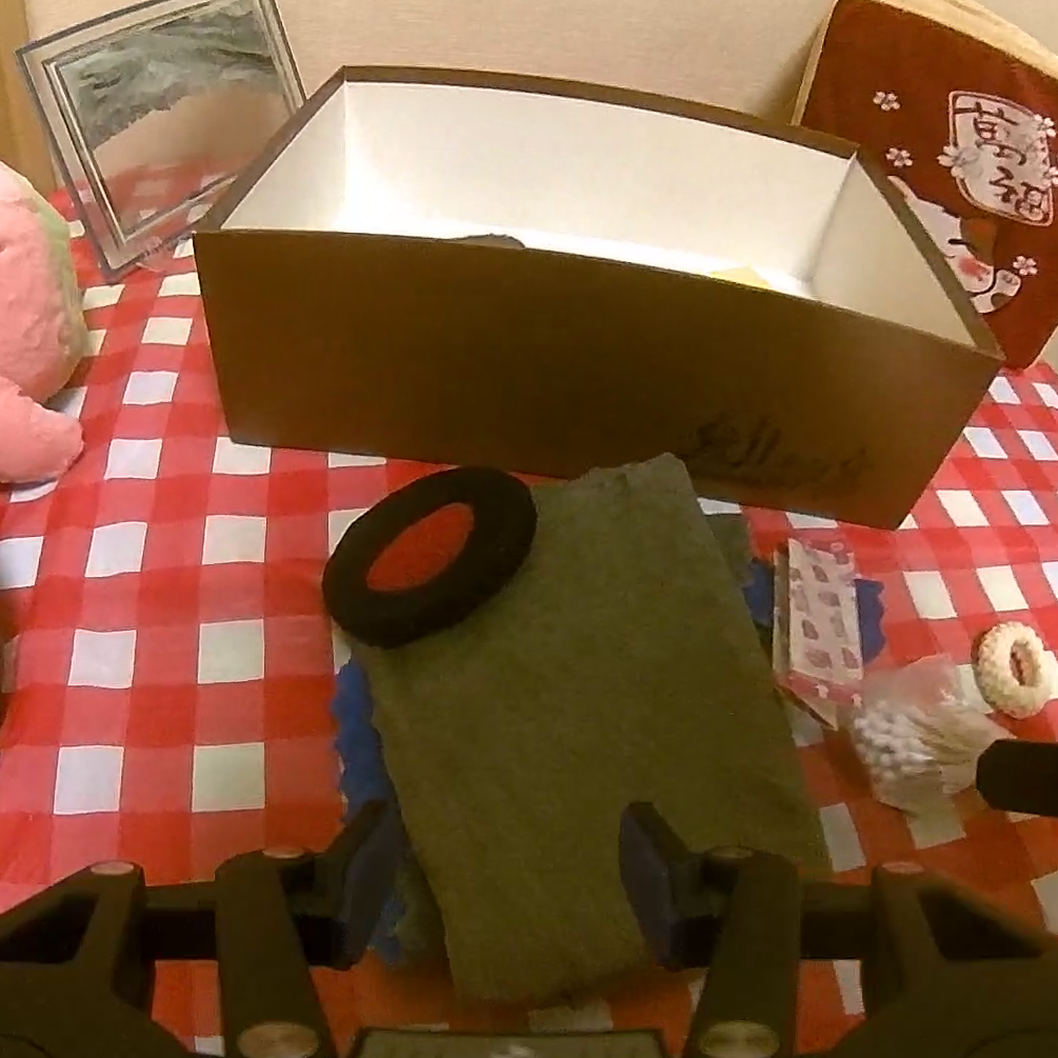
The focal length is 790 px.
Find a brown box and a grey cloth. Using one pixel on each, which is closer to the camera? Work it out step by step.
Brown box: at (817, 382), depth ≈ 30.5 cm
Grey cloth: at (613, 677), depth ≈ 27.3 cm
Comparison: 27.3 < 30.5
Closer: grey cloth
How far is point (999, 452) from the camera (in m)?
0.431
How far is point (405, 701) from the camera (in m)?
0.275
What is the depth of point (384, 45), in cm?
50.8
